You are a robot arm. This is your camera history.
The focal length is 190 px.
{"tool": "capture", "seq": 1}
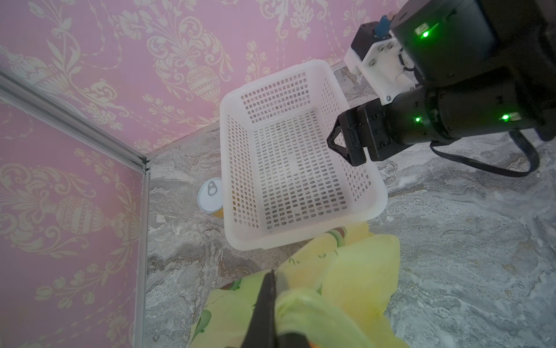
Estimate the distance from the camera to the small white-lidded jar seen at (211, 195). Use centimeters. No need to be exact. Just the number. 42
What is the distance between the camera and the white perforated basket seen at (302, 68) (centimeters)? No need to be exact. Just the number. 45
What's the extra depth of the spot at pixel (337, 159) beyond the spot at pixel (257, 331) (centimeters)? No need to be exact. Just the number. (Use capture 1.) 38
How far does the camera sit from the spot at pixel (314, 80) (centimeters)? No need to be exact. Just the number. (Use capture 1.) 47
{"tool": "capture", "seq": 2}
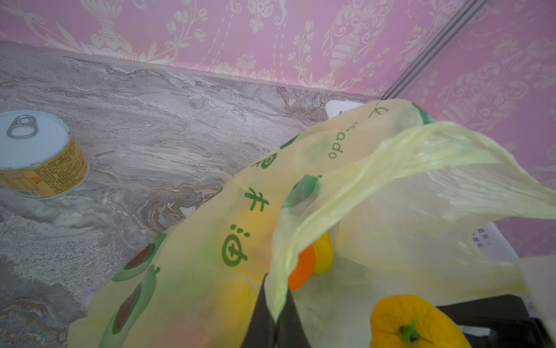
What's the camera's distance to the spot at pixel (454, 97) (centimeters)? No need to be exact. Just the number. 62
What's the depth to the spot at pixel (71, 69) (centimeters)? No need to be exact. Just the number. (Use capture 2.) 34
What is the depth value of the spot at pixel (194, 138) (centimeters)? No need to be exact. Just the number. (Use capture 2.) 35
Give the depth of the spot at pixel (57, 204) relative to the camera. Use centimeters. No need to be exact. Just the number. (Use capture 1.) 40
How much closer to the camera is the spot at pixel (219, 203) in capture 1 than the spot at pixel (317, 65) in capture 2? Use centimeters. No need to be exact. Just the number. 17
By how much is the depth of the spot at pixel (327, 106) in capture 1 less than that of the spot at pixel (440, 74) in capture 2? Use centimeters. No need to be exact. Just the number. 19
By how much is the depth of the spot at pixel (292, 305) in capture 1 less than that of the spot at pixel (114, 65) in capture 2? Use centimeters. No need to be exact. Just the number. 31
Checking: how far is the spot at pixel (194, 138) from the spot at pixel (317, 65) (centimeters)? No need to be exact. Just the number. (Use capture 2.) 42
